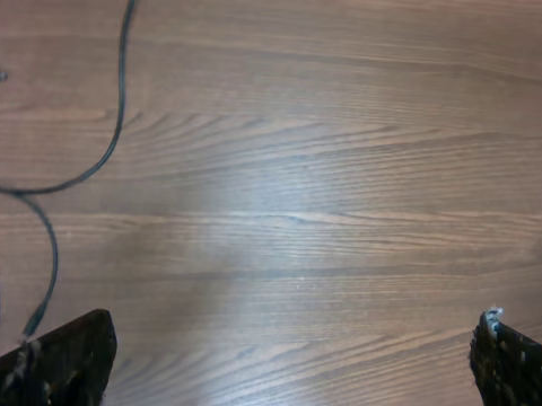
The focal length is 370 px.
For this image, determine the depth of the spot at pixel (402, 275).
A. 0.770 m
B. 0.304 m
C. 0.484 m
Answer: C
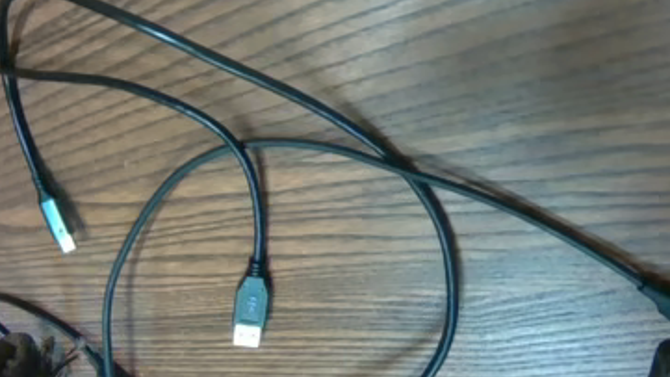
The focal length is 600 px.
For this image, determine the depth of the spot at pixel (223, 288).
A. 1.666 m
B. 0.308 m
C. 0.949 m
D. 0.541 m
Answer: B
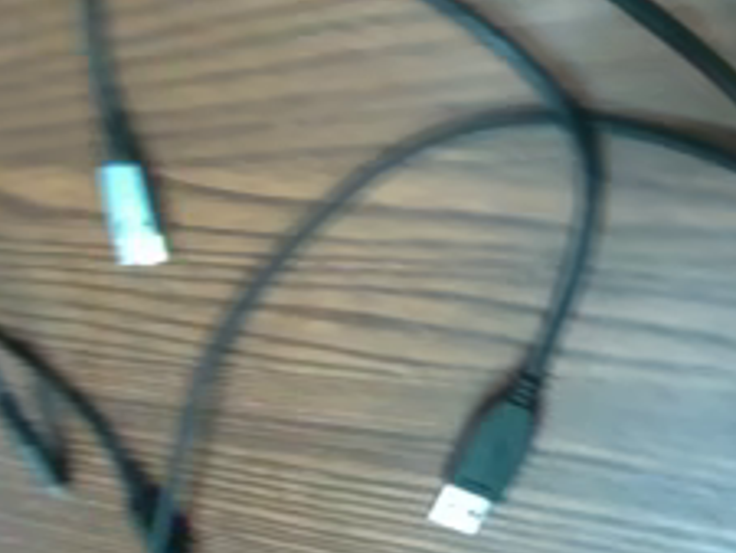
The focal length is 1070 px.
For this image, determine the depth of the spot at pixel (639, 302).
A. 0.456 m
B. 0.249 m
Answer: B
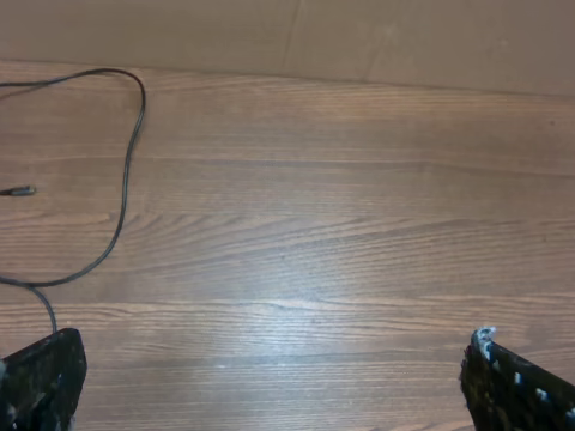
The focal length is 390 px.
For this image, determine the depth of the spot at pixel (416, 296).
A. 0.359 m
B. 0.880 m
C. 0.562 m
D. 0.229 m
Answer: C
